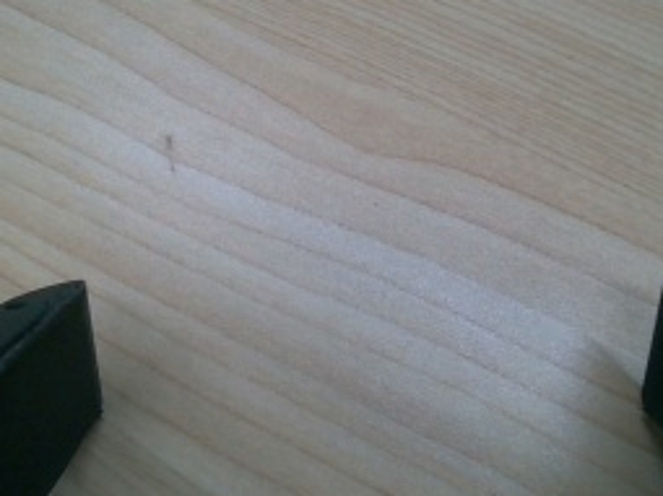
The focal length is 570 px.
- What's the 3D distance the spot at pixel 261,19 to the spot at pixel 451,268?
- Approximately 0.084 m
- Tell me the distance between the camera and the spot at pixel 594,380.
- Approximately 0.121 m
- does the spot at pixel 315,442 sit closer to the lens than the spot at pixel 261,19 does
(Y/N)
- Y
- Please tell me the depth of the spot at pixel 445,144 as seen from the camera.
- Approximately 0.140 m
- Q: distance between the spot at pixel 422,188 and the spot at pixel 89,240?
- Approximately 0.080 m
